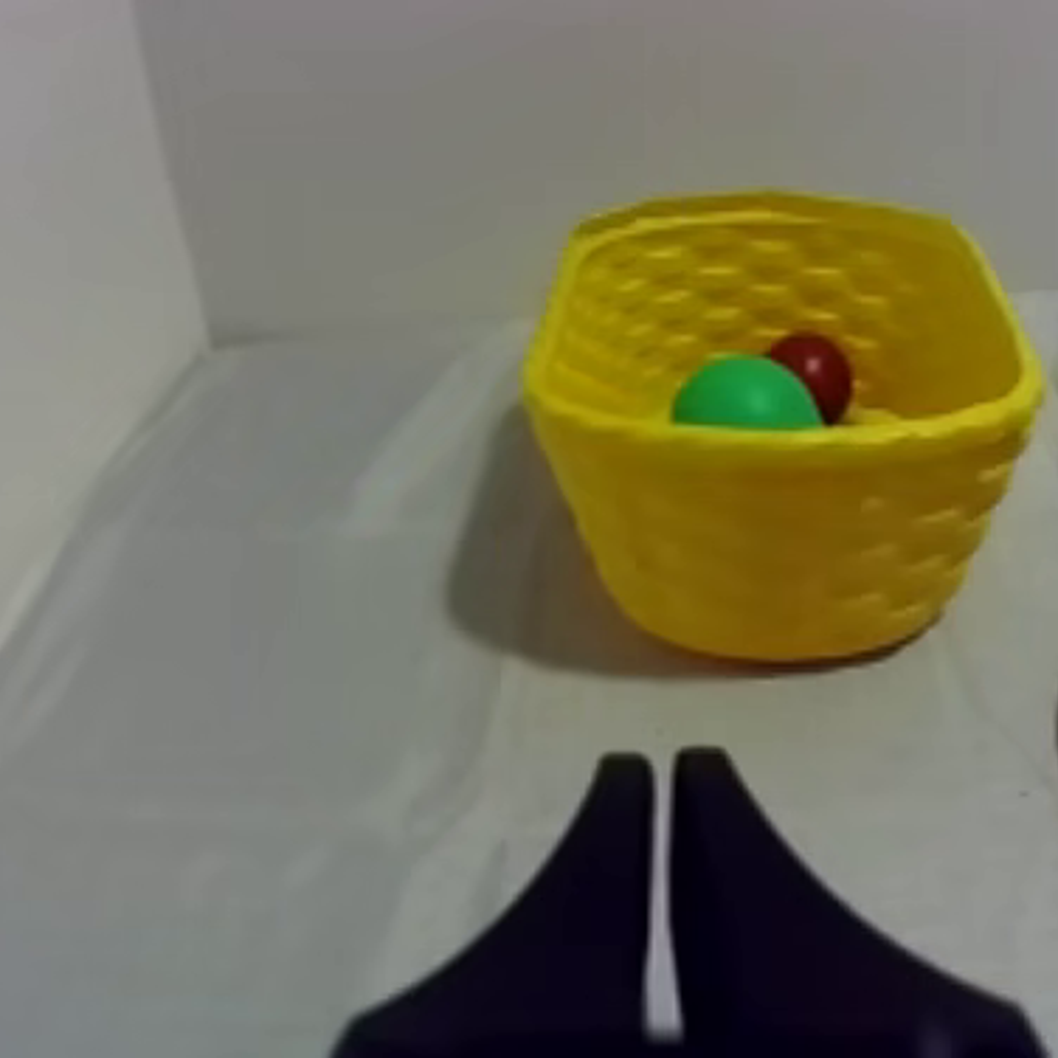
**Give your best guess for how wide the basket is. (Unit: inches) Answer in JSON.**
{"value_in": 6.7}

**Quick one: depth of the basket, in inches? Answer in JSON.**
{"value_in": 14.1}

